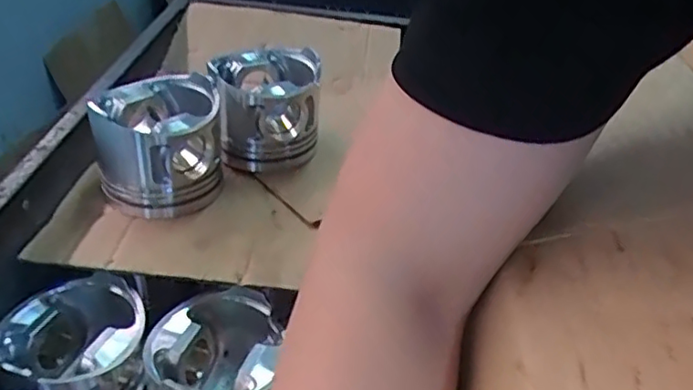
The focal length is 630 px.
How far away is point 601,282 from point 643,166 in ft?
0.253

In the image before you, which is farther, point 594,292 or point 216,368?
point 216,368

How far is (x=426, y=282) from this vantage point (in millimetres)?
251

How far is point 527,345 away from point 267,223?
1.219 feet

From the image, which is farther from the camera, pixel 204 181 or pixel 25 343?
pixel 204 181

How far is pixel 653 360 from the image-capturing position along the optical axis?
0.216m

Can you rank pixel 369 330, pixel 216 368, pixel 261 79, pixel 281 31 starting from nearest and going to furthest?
pixel 369 330
pixel 216 368
pixel 261 79
pixel 281 31

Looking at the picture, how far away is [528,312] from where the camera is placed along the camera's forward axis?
0.252 m

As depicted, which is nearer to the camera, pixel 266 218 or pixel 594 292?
pixel 594 292

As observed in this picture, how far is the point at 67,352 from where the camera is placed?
1.730 ft

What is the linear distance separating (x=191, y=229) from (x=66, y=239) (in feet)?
0.362

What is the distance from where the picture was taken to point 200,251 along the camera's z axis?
0.547 m

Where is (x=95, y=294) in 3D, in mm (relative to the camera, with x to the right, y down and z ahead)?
(-217, 86, 544)

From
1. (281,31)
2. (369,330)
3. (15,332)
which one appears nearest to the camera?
(369,330)

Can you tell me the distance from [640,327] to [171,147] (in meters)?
0.428

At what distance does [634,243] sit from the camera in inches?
10.31

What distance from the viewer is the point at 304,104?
630mm

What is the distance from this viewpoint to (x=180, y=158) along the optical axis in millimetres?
587

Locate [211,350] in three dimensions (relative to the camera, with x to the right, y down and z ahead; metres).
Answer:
(-0.115, 0.133, 0.538)

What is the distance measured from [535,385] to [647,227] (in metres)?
0.090

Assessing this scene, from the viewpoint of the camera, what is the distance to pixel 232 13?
0.912 m

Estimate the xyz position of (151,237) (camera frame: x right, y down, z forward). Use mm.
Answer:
(-172, 37, 558)

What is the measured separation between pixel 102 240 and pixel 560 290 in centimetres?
41.3
